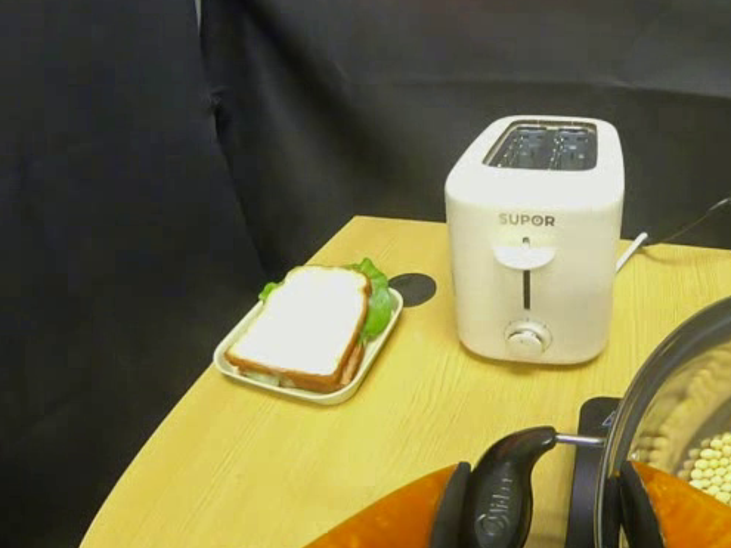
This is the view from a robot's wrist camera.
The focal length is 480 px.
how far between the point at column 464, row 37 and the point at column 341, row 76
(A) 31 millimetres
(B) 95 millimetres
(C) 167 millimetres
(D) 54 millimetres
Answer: C
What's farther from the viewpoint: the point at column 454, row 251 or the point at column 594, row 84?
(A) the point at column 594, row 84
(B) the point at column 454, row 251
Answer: A
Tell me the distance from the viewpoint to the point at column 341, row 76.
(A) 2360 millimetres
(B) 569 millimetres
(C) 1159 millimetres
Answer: B
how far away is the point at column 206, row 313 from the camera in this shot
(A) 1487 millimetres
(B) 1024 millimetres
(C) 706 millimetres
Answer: C
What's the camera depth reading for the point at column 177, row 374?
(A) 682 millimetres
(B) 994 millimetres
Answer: A
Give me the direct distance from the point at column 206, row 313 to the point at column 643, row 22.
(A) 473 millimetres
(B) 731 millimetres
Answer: B
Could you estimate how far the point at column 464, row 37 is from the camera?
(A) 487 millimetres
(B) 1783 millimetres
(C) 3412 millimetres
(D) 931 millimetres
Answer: A
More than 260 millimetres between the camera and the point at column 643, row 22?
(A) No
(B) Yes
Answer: B
